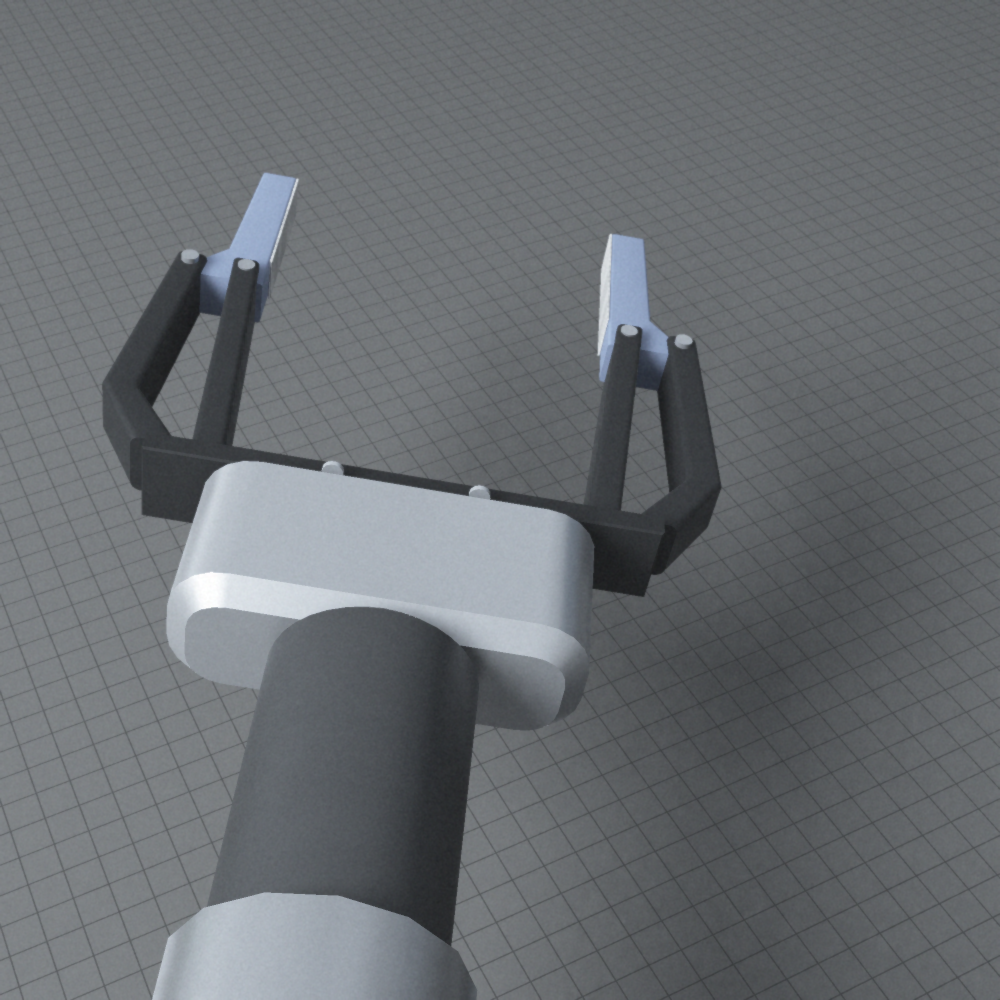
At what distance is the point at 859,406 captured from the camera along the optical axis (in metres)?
0.55

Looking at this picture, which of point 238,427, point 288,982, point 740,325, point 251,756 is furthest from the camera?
point 740,325

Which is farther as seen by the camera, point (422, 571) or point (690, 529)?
point (690, 529)

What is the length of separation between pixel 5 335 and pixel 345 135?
18.8 cm

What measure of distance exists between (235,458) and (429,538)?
0.05 m

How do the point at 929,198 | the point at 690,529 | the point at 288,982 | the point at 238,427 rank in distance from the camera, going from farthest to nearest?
1. the point at 929,198
2. the point at 238,427
3. the point at 690,529
4. the point at 288,982

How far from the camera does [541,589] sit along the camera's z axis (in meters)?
0.33

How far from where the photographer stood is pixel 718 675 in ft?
1.51

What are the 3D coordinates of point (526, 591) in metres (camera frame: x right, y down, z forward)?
(0.006, 0.019, 0.333)

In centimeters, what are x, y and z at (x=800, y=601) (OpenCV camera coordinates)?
(9.3, 3.1, 48.2)

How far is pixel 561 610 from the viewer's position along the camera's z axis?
332mm

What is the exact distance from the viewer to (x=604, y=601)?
1.584 feet

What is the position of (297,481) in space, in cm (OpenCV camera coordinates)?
(-4.5, -0.4, 34.7)

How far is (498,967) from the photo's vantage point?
0.39 m

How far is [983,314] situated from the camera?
59.2 cm

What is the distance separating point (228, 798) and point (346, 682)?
0.472ft

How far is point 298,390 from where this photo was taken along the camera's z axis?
0.56 meters

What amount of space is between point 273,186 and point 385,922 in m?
0.25

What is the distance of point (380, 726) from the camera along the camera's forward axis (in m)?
0.29

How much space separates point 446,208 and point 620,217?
0.237 feet

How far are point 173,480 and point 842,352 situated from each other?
0.30 m

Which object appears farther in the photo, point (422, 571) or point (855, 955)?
point (855, 955)

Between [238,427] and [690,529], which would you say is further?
[238,427]
